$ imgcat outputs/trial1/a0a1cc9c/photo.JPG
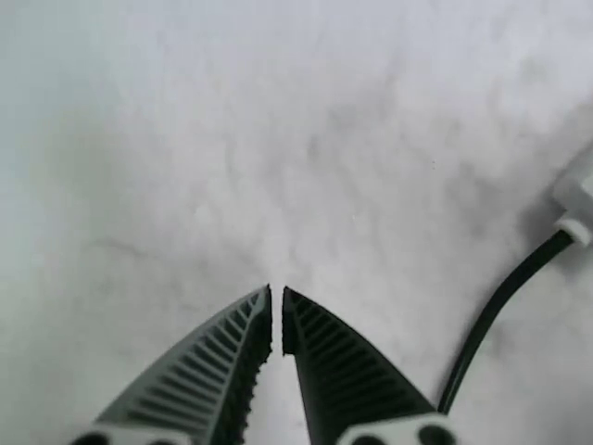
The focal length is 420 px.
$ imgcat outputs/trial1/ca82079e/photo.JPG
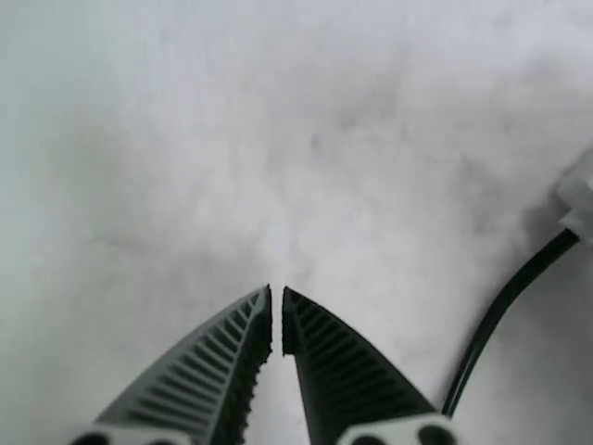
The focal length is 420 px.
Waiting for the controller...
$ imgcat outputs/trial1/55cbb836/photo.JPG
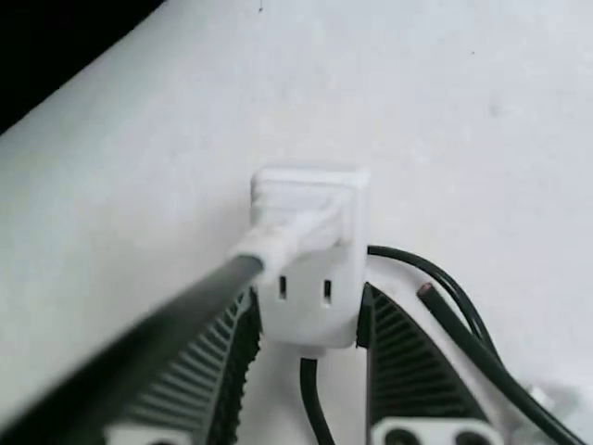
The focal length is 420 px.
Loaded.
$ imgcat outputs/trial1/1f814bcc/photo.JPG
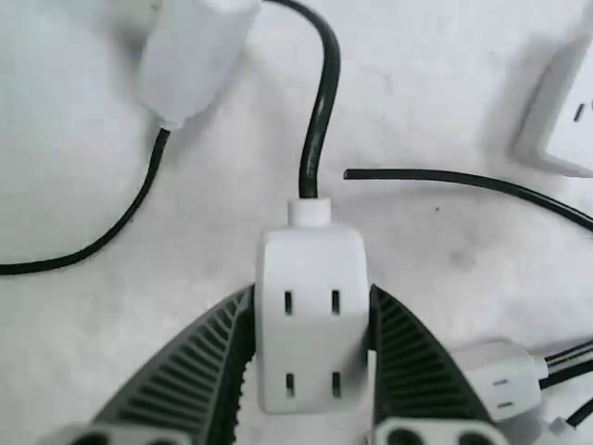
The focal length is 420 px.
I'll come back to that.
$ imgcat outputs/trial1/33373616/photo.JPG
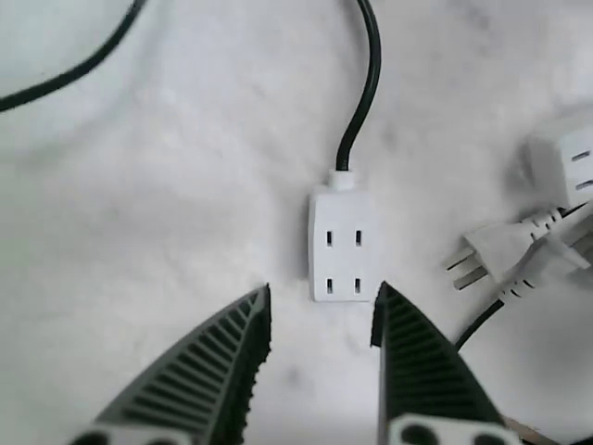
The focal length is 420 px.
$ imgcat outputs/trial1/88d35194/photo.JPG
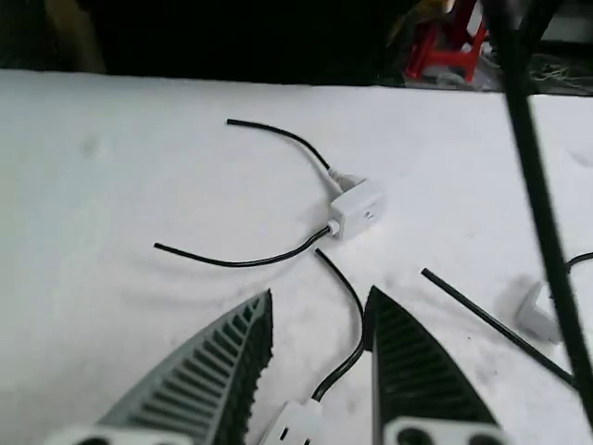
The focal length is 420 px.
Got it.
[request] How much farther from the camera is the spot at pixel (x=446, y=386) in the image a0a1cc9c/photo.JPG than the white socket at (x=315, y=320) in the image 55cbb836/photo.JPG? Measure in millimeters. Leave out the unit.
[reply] 35
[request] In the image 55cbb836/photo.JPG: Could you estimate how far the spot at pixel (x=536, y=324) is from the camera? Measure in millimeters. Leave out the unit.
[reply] 144
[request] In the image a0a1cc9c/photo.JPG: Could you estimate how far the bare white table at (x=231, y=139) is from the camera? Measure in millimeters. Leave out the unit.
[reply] 171
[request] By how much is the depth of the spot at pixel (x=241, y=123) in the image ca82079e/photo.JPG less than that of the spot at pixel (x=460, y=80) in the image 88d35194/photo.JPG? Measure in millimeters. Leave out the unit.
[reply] 1792
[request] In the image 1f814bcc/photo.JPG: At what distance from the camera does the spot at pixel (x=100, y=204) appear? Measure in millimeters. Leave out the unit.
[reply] 189
